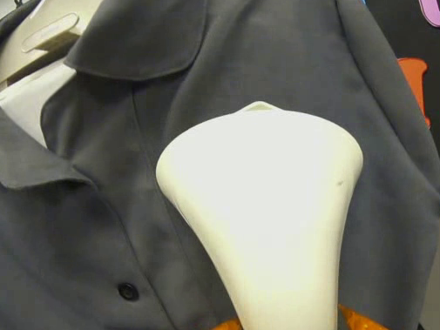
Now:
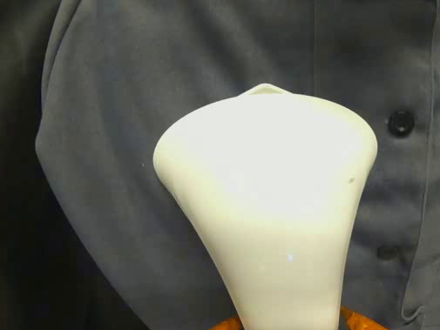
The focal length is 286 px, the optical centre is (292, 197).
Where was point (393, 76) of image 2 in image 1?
[97, 259]
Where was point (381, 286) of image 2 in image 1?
out of view
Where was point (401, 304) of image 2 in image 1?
out of view
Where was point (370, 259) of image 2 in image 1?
out of view
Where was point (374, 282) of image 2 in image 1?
out of view
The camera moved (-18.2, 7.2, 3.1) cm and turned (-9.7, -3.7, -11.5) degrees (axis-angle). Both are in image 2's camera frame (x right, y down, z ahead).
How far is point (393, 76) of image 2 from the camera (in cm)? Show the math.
In image 1: (97, 259)
Lens distortion: too large to triangulate
Depth by eye ~ 13.8 cm
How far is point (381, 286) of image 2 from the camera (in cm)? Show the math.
In image 1: out of view, so can't triangulate
Depth by eye ~ 20.7 cm
